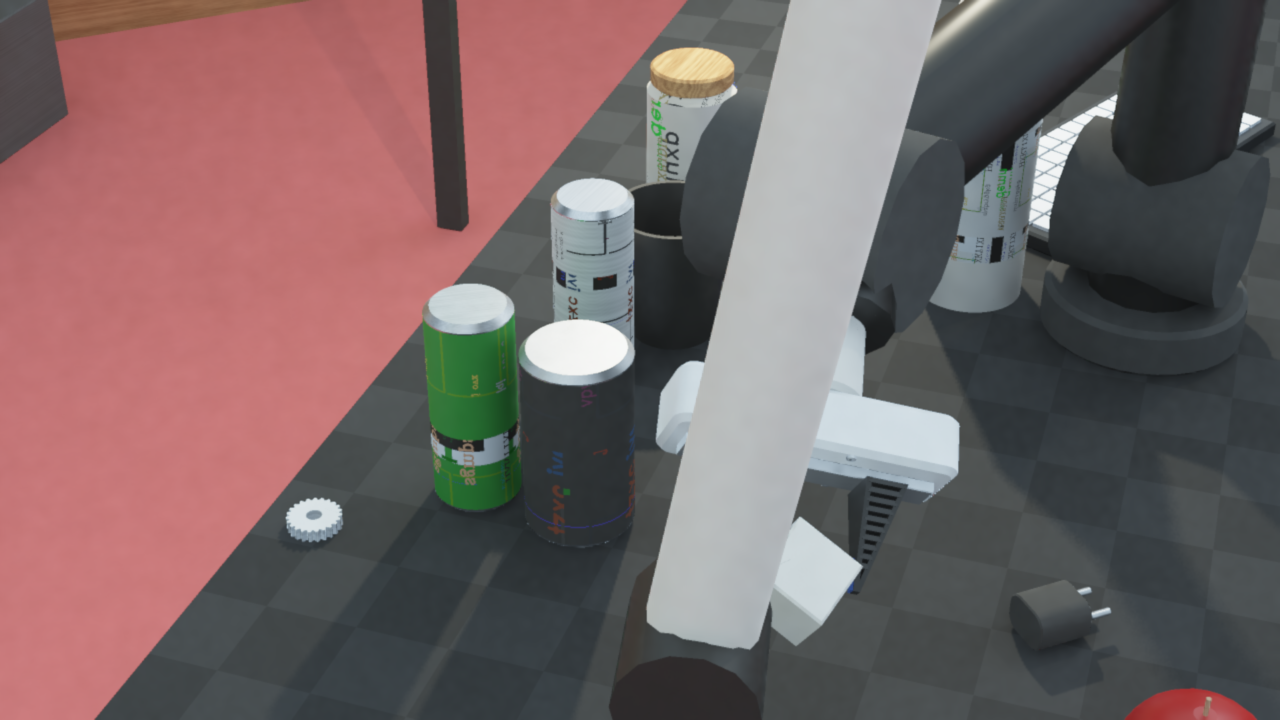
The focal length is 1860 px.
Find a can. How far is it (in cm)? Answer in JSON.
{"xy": [578, 432], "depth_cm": 105.0}
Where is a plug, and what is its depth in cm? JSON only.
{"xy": [1053, 614], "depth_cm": 101.5}
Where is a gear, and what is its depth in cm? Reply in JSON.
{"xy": [314, 520], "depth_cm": 111.0}
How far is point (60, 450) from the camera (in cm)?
279.5
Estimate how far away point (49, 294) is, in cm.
317.5
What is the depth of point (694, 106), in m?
1.383
